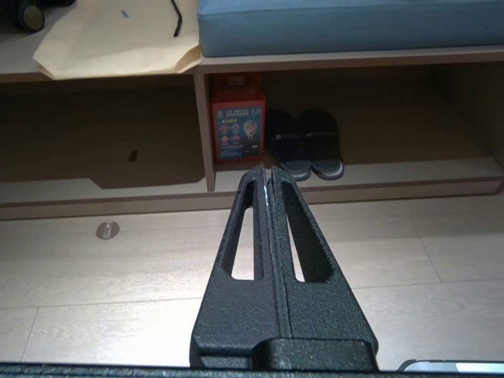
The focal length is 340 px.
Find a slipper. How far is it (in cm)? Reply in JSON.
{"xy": [318, 122], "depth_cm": 99.8}
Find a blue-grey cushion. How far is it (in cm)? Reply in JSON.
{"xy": [248, 27], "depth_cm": 60.6}
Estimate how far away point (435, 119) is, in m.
1.050
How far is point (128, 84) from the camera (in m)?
1.152
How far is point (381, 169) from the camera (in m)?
0.922
